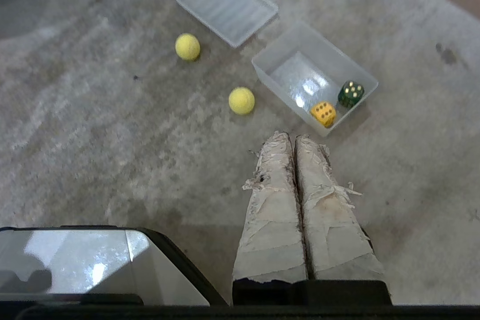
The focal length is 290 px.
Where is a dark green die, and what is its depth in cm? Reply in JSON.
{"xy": [350, 94], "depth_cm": 69.0}
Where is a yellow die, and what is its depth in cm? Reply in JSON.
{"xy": [322, 110], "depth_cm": 68.2}
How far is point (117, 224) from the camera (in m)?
0.69
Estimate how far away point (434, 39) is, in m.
0.79
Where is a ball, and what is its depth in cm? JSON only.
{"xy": [186, 41], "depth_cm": 75.2}
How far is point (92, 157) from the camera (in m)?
0.74
